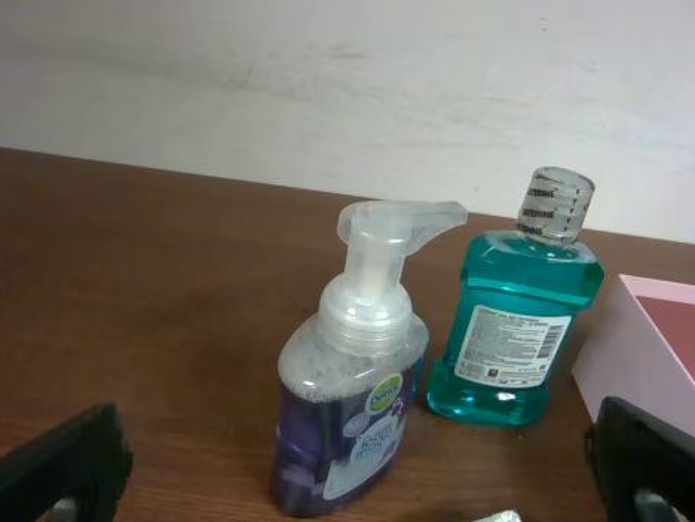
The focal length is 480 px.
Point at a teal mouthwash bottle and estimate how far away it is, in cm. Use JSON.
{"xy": [532, 271], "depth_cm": 25.6}
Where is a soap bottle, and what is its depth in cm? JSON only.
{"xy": [354, 351], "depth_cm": 20.5}
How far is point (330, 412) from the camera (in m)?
0.207
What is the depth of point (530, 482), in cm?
29.0
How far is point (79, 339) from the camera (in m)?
0.342
